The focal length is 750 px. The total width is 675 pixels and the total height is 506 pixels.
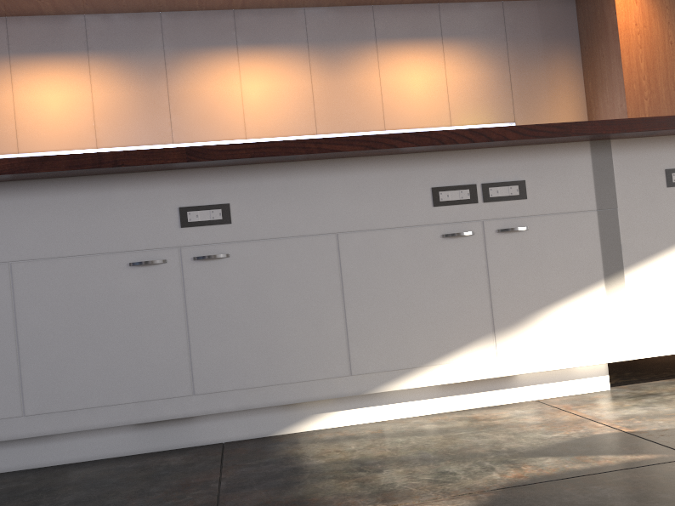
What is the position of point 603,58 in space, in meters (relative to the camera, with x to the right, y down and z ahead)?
(1.87, -1.37, 5.23)

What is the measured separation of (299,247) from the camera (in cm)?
253

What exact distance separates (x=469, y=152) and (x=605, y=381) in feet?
3.21

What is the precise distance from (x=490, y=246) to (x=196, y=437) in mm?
1188

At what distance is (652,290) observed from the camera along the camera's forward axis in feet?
8.82

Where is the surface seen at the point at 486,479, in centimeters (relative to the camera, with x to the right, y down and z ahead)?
(35, 52, 172)

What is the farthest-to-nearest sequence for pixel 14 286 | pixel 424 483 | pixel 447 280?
pixel 447 280 → pixel 14 286 → pixel 424 483

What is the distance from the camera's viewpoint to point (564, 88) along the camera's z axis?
5.52m

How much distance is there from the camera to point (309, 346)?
2.52m

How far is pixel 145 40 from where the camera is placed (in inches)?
203

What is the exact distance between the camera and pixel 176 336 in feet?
8.08

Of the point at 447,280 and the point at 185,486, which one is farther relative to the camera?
the point at 447,280

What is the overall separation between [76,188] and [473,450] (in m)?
1.47

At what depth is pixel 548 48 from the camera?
552 cm

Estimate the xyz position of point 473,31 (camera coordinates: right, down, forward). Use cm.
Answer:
(98, -160, 545)

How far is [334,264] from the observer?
254 centimetres

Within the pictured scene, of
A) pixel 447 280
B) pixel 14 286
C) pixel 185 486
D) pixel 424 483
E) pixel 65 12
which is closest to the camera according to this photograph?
pixel 424 483

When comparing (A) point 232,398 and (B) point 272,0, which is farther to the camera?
(B) point 272,0

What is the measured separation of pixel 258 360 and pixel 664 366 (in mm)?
1762

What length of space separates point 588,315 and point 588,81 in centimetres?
333

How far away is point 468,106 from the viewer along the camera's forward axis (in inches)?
213

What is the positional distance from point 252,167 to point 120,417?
0.91m

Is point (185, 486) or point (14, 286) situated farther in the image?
point (14, 286)
